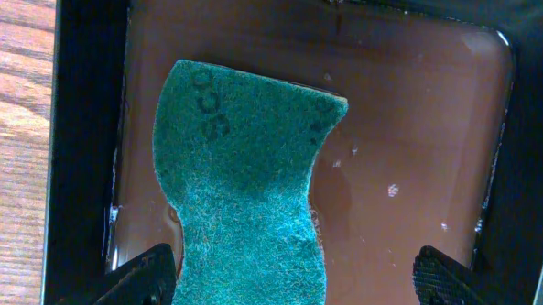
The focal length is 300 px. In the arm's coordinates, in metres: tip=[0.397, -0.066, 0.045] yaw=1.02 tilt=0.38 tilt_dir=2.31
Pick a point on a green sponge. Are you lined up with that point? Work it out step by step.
Green sponge: pixel (244, 124)
Where the gripper would land: (285, 228)
Offset right in the picture ~ -0.016 m
Offset up in the picture ~ 0.044 m
Picture right, in the arm's axes = (cos(yaw), sin(yaw)) = (cos(1.02), sin(1.02)) = (0.523, 0.852)
Picture up, in the arm's axes = (-sin(yaw), cos(yaw)) = (-0.852, 0.523)
Move = offset right * picture right + offset up * picture up = -0.016 * (0.523, 0.852) + 0.044 * (-0.852, 0.523) = (-0.046, 0.009) m
Goal = tip + move = (0.397, -0.066) + (-0.046, 0.009) = (0.351, -0.057) m
Length of the move = sqrt((-0.046)**2 + 0.009**2) = 0.047 m
Lined up (within 0.02 m)? 0.047 >= 0.02, so no
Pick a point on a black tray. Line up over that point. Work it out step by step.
Black tray: pixel (537, 18)
Where the gripper would land: (285, 228)
Offset right in the picture ~ 0.099 m
Offset up in the picture ~ 0.088 m
Picture right, in the arm's axes = (cos(yaw), sin(yaw)) = (cos(1.02), sin(1.02)) = (0.523, 0.852)
Picture up, in the arm's axes = (-sin(yaw), cos(yaw)) = (-0.852, 0.523)
Move = offset right * picture right + offset up * picture up = 0.099 * (0.523, 0.852) + 0.088 * (-0.852, 0.523) = (-0.023, 0.130) m
Goal = tip + move = (0.397, -0.066) + (-0.023, 0.130) = (0.374, 0.064) m
Length of the move = sqrt((-0.023)**2 + 0.130**2) = 0.132 m
Lined up to begin with (within 0.02 m)? 0.132 >= 0.02, so no
